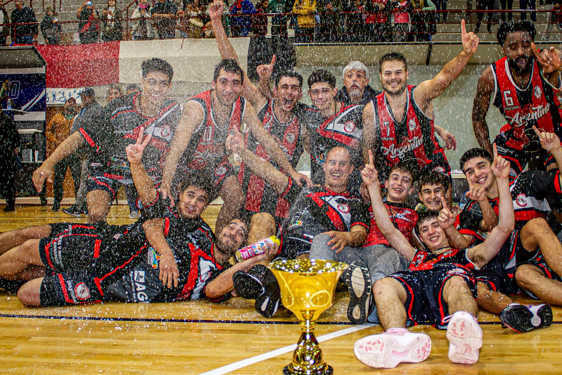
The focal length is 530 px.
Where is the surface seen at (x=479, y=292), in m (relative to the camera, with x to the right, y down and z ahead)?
(1.09, 0.58, 2.89)

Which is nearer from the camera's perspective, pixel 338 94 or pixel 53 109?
pixel 338 94

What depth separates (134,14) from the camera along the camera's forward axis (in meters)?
12.2

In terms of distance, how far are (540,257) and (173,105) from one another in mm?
2961

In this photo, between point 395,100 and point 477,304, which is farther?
point 395,100

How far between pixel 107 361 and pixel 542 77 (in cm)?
335

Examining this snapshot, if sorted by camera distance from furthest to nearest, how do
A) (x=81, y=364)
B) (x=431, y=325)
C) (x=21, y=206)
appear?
(x=21, y=206) > (x=431, y=325) > (x=81, y=364)

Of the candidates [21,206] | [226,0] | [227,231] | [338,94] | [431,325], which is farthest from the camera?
[226,0]

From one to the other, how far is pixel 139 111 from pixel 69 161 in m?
5.02

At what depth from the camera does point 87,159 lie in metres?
4.86

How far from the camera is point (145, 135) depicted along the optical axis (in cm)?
425

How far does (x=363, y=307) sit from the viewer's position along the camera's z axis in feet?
8.78

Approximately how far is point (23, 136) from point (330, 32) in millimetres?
6761

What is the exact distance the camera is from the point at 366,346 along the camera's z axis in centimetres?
220

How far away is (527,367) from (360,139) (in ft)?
7.50

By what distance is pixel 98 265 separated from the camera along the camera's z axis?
3337mm

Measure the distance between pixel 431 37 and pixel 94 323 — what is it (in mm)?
9696

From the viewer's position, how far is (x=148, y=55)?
37.7 ft

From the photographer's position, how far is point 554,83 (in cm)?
377

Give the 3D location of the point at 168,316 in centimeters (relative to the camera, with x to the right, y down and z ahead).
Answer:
(-65, 75, 315)

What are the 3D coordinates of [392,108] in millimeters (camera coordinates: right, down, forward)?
(856, -602, 4032)

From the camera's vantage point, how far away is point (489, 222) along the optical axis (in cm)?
313

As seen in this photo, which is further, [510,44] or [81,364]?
[510,44]
